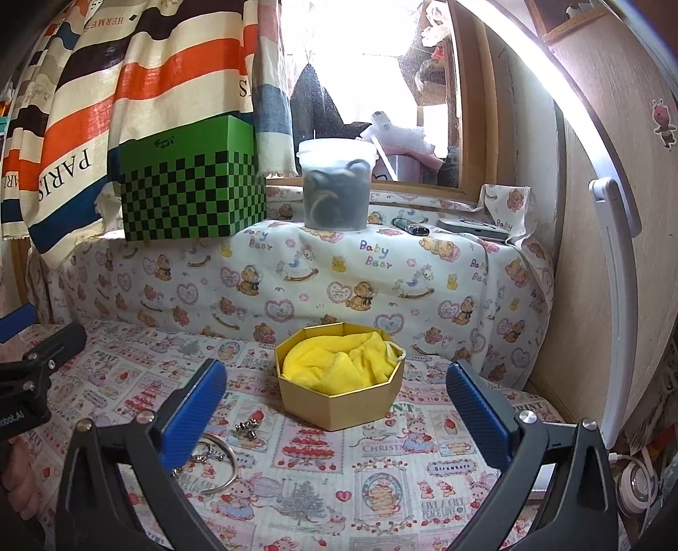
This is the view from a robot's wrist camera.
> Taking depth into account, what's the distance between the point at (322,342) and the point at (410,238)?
About 0.149 m, straight-line.
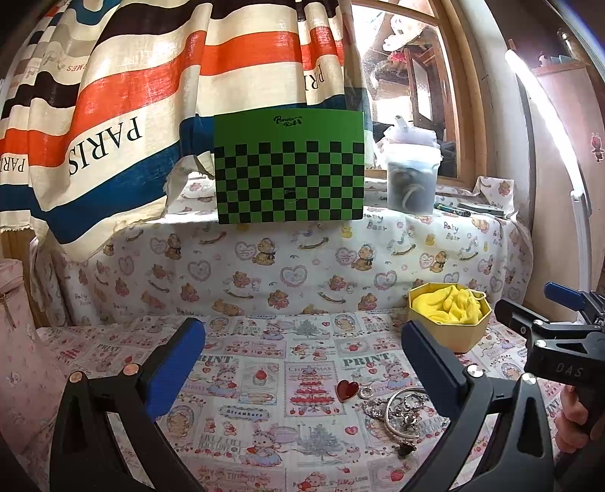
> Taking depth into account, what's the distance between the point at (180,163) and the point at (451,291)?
About 0.407 m, straight-line.
